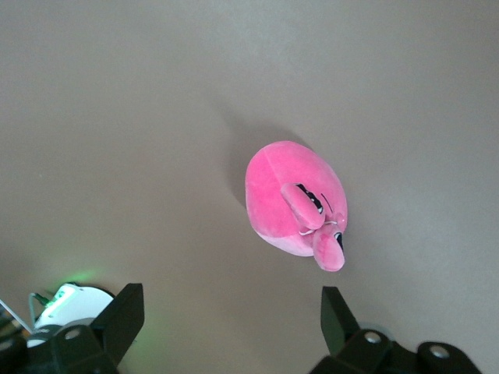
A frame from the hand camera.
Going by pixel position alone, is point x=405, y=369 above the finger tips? No.
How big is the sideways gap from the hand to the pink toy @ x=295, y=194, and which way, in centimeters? Approximately 6.0cm right.
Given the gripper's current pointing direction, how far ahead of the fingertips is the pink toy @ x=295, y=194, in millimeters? Close to 186mm.
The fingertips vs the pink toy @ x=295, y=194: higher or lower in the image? The fingertips are lower in the image.
